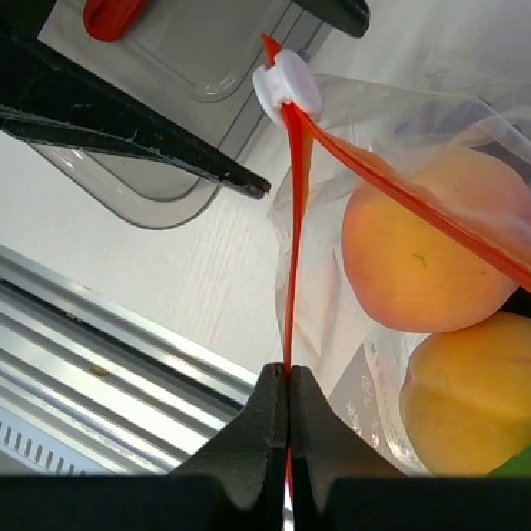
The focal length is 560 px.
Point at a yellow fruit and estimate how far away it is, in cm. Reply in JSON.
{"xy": [494, 385], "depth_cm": 21.4}
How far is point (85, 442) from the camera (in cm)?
45.0
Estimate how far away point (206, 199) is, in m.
0.283
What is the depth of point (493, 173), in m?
0.213
